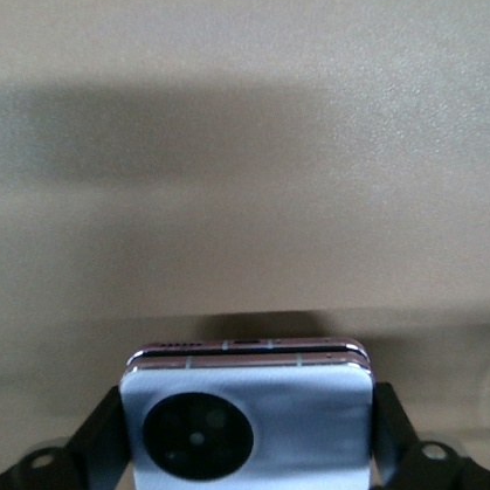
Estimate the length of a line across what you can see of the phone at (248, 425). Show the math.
True size ≈ 7.1 cm
Edge pixels: (127, 428), (370, 422)
Size in pixels = √((370 - 127)² + (428 - 422)²) = 243 px
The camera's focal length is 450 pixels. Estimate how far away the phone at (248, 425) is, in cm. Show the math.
Depth = focal length × true size / size in pixels = 450 × 7.1 / 243 = 13.1 cm
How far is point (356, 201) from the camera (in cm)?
15.3
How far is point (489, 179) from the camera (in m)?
0.153
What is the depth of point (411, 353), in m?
0.167
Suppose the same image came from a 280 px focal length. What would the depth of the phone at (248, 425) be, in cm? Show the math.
Depth = focal length × true size / size in pixels = 280 × 7.1 / 243 = 8.2 cm
